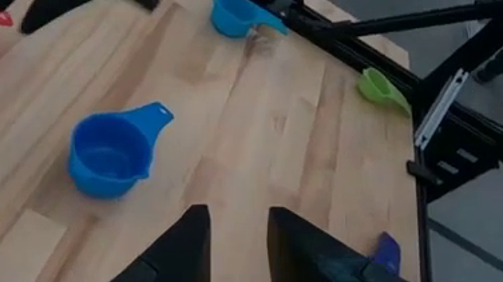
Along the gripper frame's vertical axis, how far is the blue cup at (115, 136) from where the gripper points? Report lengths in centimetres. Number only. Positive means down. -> +8.2
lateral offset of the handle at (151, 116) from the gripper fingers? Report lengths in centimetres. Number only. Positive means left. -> +7.1
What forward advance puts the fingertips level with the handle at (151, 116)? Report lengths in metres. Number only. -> 0.364
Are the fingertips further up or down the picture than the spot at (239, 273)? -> Up
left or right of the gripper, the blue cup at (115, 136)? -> left
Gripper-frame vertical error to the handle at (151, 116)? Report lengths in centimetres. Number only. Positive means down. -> +6.7
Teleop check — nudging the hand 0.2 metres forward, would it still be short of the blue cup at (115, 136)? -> Yes
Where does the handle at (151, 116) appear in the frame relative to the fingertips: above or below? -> Above
